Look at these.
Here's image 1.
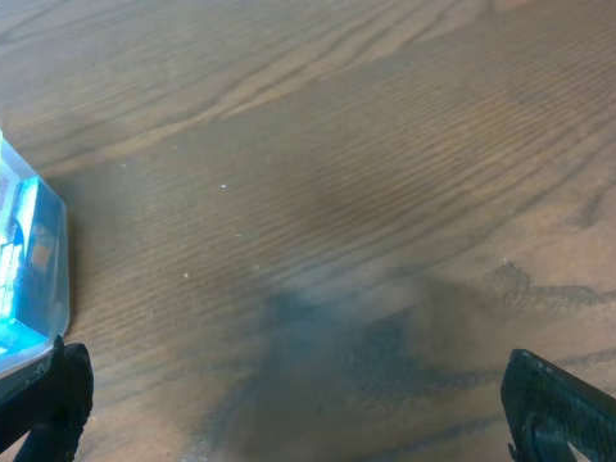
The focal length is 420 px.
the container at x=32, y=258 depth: 22 cm
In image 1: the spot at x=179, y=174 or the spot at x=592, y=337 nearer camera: the spot at x=592, y=337
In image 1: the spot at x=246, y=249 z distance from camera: 23 cm
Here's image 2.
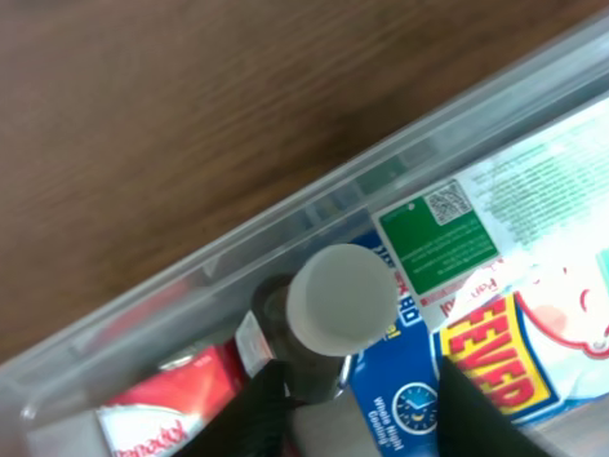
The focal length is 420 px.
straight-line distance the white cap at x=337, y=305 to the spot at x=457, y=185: 7 cm
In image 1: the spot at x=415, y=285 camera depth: 21 cm
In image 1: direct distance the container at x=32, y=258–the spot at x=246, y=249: 11 cm
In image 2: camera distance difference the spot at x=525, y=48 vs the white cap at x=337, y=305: 9 cm
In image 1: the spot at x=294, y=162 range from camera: 26 cm
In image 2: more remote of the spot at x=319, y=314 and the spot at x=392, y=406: the spot at x=392, y=406
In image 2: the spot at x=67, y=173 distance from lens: 28 cm
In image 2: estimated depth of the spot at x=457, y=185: 16 cm
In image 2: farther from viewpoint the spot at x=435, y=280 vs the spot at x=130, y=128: the spot at x=130, y=128
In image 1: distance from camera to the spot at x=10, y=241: 22 cm
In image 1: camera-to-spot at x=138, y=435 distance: 19 cm
